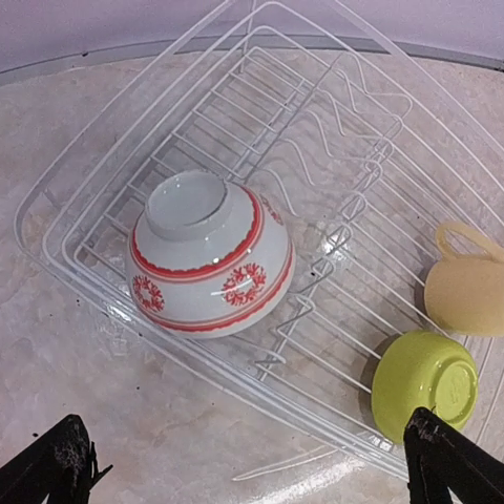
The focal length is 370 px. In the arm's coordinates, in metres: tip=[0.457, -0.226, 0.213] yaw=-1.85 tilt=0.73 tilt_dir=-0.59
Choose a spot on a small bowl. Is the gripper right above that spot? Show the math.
Small bowl: pixel (211, 251)
Where the gripper would land: (179, 373)
Gap right in the image ≈ 0.006 m
Gap up in the image ≈ 0.073 m
Image right, in the arm's axes = (cos(yaw), sin(yaw)) = (cos(-1.85), sin(-1.85)) = (-0.276, -0.961)
Image up, in the arm's axes = (-sin(yaw), cos(yaw)) = (0.961, -0.276)
Move = gap right × image right + gap up × image up = 0.006 × (-0.276, -0.961) + 0.073 × (0.961, -0.276) = (0.068, -0.026) m
New position = tip + move = (0.457, -0.226) + (0.068, -0.026) = (0.525, -0.252) m
Distance to move = √(0.068² + (-0.026)²) = 0.073 m
Lined up (within 0.02 m)? 0.073 ≥ 0.02, so no
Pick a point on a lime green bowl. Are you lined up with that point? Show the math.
Lime green bowl: pixel (425, 370)
Where the gripper would land: (179, 373)
Gap right in the image ≈ 0.186 m
Gap up in the image ≈ -0.006 m
Image right, in the arm's axes = (cos(yaw), sin(yaw)) = (cos(-1.85), sin(-1.85)) = (-0.276, -0.961)
Image up, in the arm's axes = (-sin(yaw), cos(yaw)) = (0.961, -0.276)
Move = gap right × image right + gap up × image up = 0.186 × (-0.276, -0.961) + (-0.006) × (0.961, -0.276) = (-0.057, -0.177) m
New position = tip + move = (0.457, -0.226) + (-0.057, -0.177) = (0.400, -0.403) m
Distance to move = √((-0.057)² + (-0.177)²) = 0.186 m
Lined up (within 0.02 m)? 0.186 ≥ 0.02, so no
